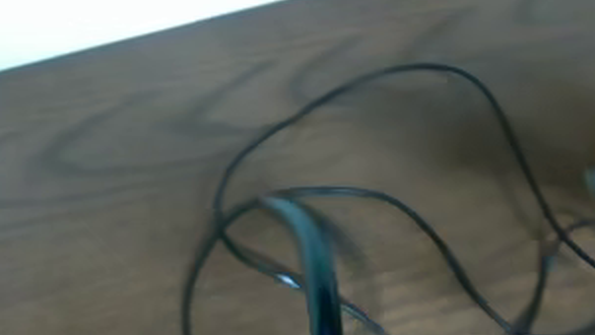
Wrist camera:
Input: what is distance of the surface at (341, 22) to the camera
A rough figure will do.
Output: 594 mm
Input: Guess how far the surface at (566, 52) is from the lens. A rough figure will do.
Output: 588 mm
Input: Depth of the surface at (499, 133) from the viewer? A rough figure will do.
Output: 537 mm
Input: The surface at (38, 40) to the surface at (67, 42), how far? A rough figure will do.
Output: 24 mm
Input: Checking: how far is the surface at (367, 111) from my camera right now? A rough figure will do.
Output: 542 mm
